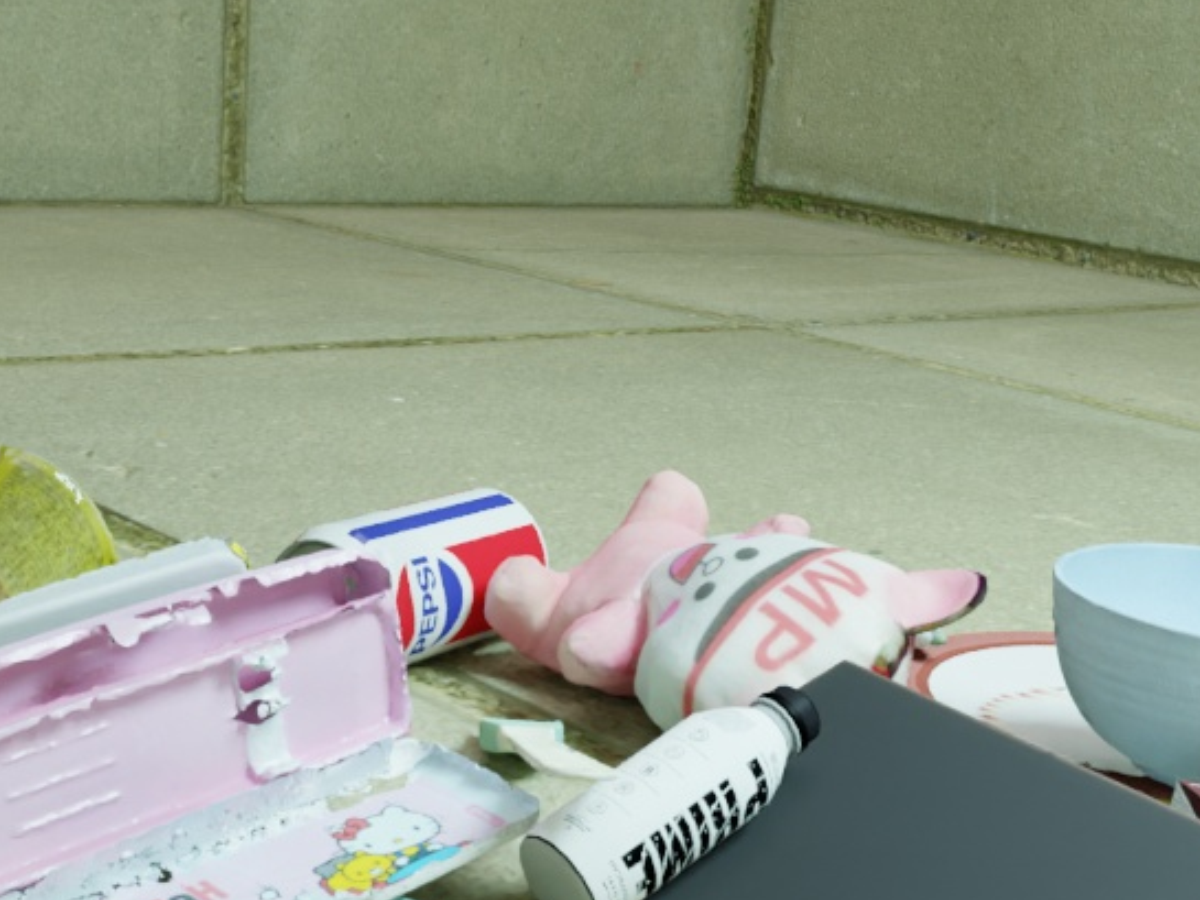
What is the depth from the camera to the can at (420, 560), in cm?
92.4
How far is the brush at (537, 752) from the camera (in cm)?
73.3
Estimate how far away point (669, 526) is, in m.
0.818
